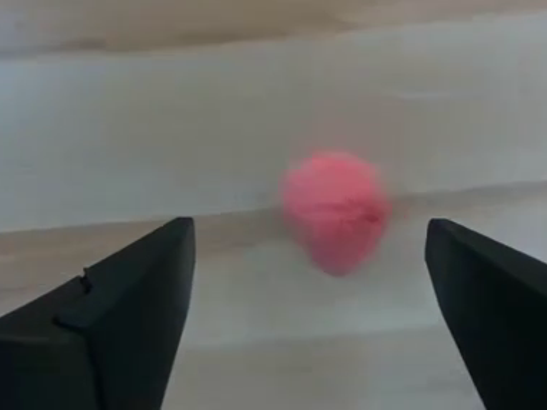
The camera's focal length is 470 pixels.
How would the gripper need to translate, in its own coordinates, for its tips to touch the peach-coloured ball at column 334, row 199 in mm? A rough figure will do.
right: 7 mm, up: 2 mm, forward: 16 mm
